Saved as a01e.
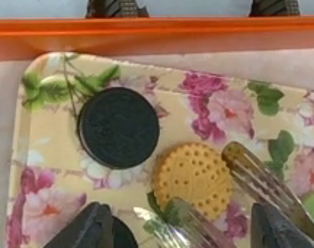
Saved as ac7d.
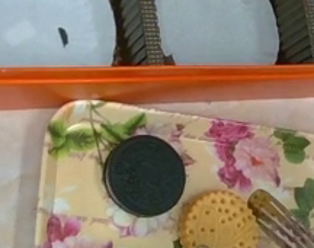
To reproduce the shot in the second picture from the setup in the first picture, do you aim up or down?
Up.
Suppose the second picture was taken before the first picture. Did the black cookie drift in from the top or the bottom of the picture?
The bottom.
